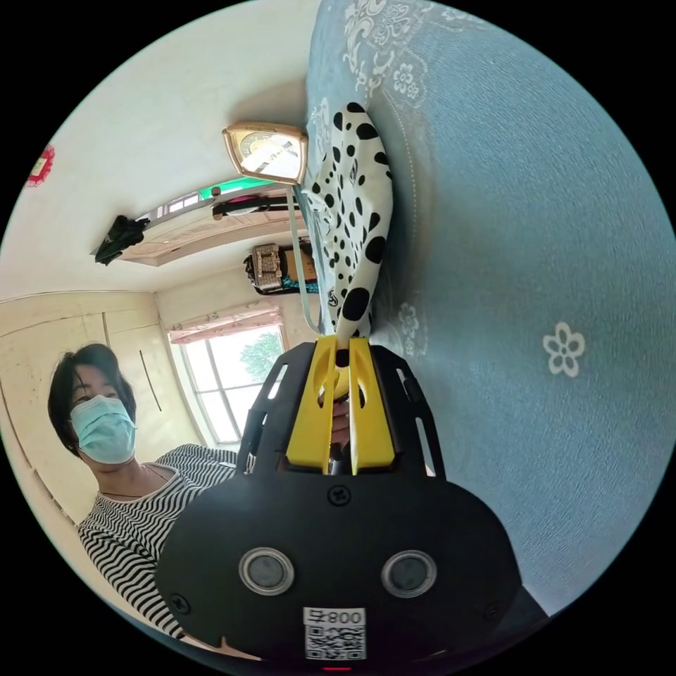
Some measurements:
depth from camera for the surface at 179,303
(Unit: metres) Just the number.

2.881

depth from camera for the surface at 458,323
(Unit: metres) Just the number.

0.135

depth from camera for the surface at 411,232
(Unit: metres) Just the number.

0.168

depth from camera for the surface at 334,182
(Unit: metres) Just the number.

0.289

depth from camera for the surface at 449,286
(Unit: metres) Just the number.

0.137

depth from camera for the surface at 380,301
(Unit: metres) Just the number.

0.278

